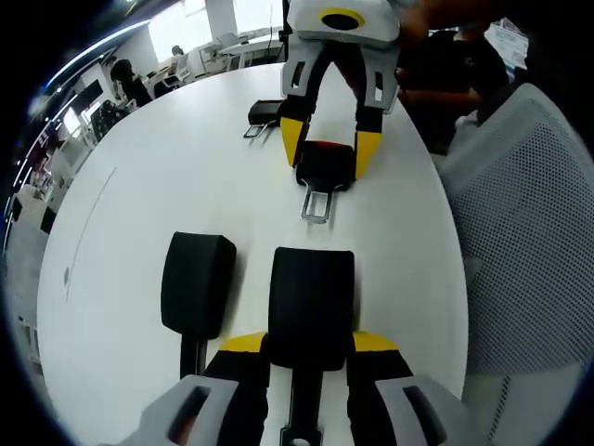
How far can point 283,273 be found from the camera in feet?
0.36

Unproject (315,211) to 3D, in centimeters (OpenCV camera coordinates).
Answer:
(0.7, -2.2, 16.3)

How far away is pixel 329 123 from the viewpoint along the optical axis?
8.66 inches

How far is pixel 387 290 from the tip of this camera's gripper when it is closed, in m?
0.06

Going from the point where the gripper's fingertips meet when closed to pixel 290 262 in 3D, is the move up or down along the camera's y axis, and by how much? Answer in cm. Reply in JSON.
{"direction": "up", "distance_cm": 4.4}

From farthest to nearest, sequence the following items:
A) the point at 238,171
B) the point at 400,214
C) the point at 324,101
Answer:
the point at 324,101, the point at 238,171, the point at 400,214

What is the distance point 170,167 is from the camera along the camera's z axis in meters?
0.20

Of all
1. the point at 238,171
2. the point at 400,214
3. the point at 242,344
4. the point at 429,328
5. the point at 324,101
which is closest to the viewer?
the point at 242,344

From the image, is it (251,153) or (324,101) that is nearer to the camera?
(251,153)

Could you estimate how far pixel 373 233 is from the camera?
15.2 cm

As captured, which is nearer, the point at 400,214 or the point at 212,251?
the point at 212,251

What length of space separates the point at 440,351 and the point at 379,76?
0.23m

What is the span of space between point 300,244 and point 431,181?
0.509ft

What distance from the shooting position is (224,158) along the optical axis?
0.20 metres

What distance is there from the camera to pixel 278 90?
0.28 m

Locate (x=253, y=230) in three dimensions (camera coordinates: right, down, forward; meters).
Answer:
(-0.043, -0.005, 0.157)

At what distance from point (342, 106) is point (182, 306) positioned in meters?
0.31

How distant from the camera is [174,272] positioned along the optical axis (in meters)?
0.11

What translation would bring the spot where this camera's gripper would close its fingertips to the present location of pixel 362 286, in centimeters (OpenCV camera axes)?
(3.7, -2.3, 1.9)

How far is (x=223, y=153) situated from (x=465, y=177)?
0.29 m

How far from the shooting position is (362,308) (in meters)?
0.13

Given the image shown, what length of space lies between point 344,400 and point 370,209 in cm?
15.2

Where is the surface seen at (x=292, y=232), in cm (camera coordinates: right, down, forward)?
(-1.1, -0.4, 15.5)

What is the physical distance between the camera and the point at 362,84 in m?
0.12

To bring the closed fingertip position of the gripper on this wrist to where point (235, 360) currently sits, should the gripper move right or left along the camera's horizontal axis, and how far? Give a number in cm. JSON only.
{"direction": "left", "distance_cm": 3.4}

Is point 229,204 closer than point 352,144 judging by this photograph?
Yes

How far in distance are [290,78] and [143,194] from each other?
22.5 cm
